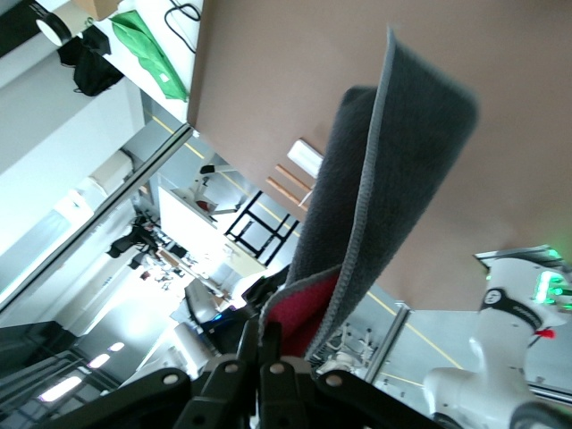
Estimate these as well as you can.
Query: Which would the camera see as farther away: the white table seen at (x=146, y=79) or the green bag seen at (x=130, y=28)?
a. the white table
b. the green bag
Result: a
